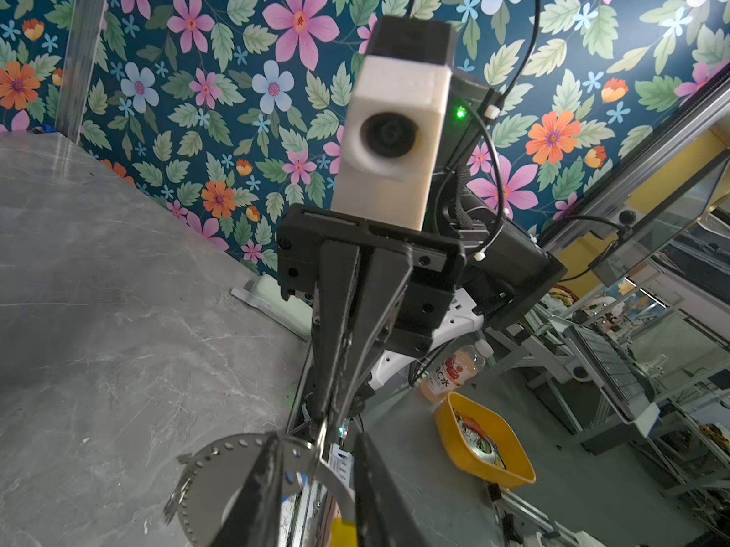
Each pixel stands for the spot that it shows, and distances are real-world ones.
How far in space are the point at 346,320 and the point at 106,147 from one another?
0.858m

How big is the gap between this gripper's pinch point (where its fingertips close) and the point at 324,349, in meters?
0.042

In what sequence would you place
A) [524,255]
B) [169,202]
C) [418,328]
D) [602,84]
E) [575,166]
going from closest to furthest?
1. [418,328]
2. [524,255]
3. [602,84]
4. [575,166]
5. [169,202]

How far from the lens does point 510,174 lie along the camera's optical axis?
66.6 centimetres

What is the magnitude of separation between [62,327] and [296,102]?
21.44 inches

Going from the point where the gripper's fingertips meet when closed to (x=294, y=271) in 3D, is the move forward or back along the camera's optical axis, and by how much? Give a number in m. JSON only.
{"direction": "forward", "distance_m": 0.091}

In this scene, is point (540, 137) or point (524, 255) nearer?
point (524, 255)

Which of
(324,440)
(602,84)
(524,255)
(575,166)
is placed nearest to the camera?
(324,440)

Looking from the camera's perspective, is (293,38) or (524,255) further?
(293,38)

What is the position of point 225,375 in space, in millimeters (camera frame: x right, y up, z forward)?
(-233, -159, 479)

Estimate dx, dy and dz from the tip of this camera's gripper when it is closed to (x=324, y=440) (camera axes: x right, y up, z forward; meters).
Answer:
(-0.001, -0.006, 0.019)

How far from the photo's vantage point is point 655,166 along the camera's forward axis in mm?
634

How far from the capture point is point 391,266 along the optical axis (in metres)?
0.152

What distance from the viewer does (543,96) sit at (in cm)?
60.8

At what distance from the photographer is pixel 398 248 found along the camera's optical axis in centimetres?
16.1

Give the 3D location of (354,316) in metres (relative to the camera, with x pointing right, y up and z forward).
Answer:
(-0.006, -0.018, 0.139)

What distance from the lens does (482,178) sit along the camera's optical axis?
2.199ft

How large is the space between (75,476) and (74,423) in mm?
55

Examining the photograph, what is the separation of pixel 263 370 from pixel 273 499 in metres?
0.517

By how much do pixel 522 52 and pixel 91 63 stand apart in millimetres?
853

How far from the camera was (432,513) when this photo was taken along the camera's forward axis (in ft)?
1.902

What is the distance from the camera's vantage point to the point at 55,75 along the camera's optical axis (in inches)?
21.69

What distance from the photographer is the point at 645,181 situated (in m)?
0.649

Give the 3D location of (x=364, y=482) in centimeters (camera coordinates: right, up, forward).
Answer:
(-0.1, -4.8, 7.5)

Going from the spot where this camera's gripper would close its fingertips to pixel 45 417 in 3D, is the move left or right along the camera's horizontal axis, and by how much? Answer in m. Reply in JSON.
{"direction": "left", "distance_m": 0.341}

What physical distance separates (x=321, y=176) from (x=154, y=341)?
0.451m

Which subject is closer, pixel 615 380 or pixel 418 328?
pixel 418 328
